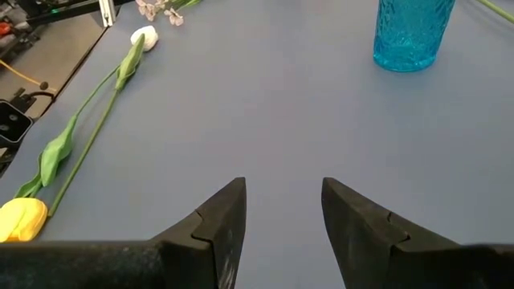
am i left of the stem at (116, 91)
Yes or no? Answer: No
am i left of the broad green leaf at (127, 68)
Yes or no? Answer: No
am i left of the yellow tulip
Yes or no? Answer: No
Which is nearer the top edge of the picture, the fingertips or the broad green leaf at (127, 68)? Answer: The broad green leaf at (127, 68)
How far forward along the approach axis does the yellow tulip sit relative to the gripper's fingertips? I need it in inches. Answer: 4.0
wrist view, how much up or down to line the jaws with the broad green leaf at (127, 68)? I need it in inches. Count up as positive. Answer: 1.1
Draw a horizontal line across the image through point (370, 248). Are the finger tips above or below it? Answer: Above
